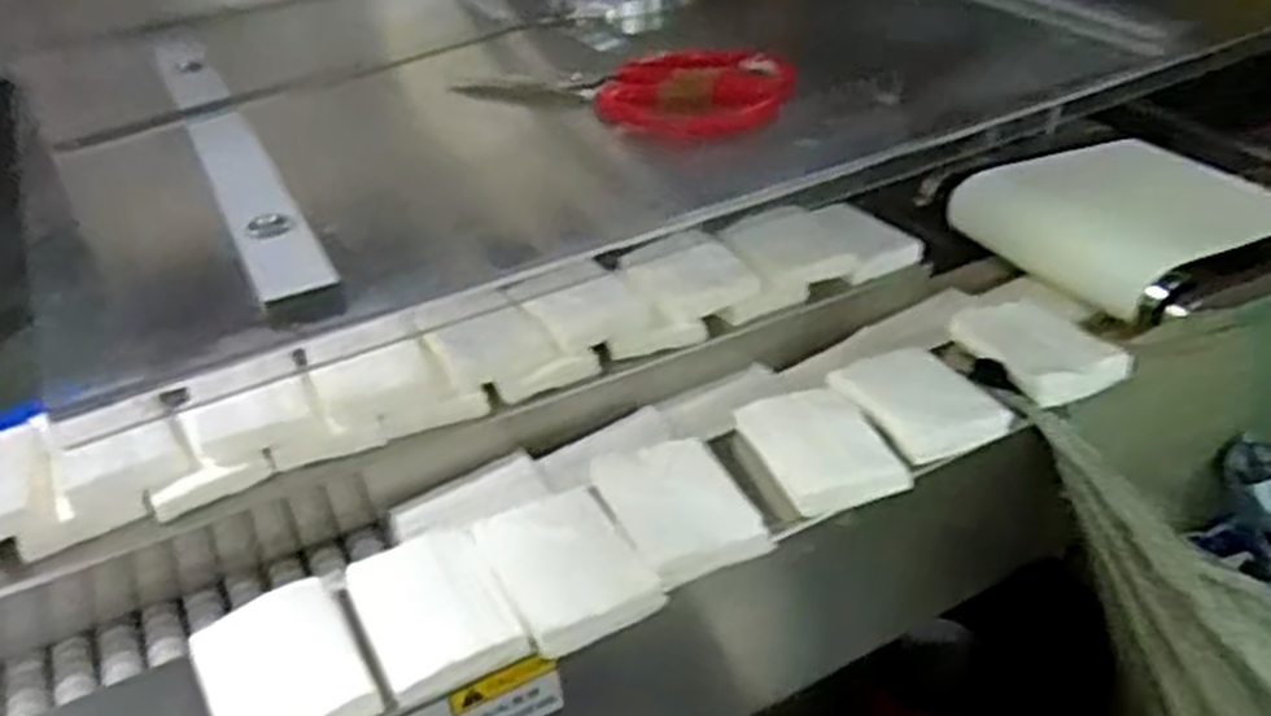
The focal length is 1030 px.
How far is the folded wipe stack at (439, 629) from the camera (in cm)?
56.2
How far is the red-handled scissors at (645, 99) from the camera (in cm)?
54.5
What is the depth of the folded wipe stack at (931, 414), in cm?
68.2
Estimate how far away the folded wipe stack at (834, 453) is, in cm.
65.6
